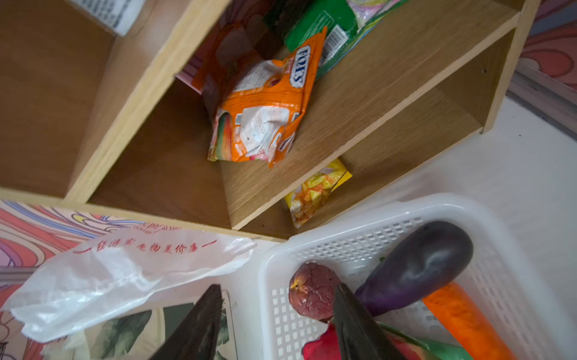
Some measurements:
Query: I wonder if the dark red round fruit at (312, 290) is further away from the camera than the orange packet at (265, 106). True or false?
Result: true
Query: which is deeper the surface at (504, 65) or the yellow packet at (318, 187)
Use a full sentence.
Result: Measured from the camera, the farther of the surface at (504, 65) and the yellow packet at (318, 187) is the yellow packet at (318, 187).
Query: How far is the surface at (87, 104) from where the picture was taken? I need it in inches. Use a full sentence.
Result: In this image, the depth of the surface at (87, 104) is roughly 7.3 in.
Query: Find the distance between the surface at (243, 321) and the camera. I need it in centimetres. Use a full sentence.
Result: The surface at (243, 321) lies at roughly 40.5 cm from the camera.
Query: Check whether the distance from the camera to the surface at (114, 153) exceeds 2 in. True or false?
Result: true
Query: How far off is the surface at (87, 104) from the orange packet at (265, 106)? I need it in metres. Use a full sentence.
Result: distance from the orange packet at (265, 106) to the surface at (87, 104) is roughly 0.163 m
